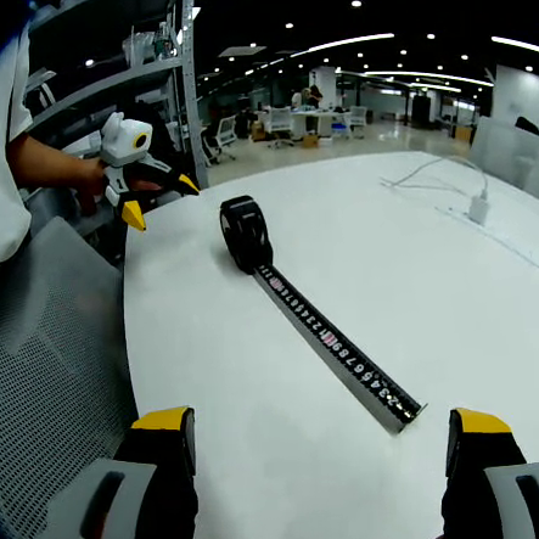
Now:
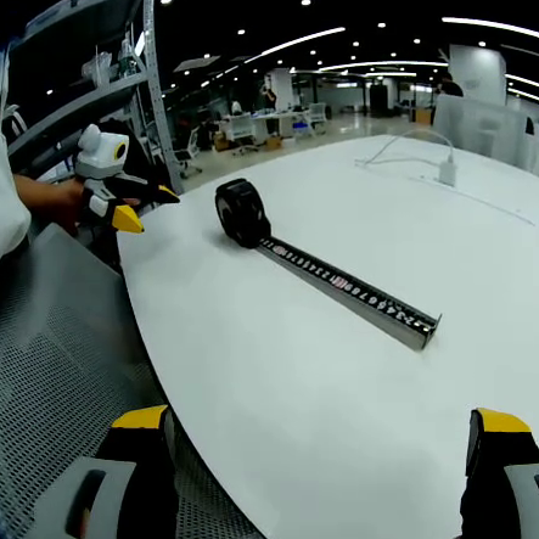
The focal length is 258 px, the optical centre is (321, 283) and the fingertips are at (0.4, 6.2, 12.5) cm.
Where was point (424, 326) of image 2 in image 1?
[405, 411]
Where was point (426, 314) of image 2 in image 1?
[411, 397]
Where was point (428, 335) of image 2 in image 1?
[407, 422]
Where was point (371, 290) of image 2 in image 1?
[360, 356]
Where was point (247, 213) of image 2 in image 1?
[247, 237]
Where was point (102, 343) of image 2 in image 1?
[91, 346]
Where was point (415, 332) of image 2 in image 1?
[394, 416]
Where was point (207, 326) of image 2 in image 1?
[188, 356]
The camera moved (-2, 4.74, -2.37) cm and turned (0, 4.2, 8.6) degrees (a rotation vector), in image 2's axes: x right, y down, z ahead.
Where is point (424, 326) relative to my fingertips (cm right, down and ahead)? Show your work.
In image 1: (405, 411)
Lens distortion: too large to triangulate
Depth: about 19.7 cm
Right of the camera: about 8.4 cm
Down from the camera: about 3.5 cm
Offset = (right, down, depth) - fingertips = (8.4, 3.5, 19.7) - (0.4, 6.2, 12.5) = (8.0, -2.7, 7.2) cm
If I closed now, would that point be between the fingertips? no
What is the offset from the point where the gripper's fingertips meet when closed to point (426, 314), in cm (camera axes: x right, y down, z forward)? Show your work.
In image 1: (411, 397)
Lens distortion: too large to triangulate
Depth: about 20.6 cm
Right of the camera: about 8.9 cm
Down from the camera: about 2.6 cm
Offset = (right, down, depth) - fingertips = (8.9, 2.6, 20.6) - (0.4, 6.2, 12.5) = (8.5, -3.6, 8.1) cm
If I closed now, would that point be between the fingertips? no
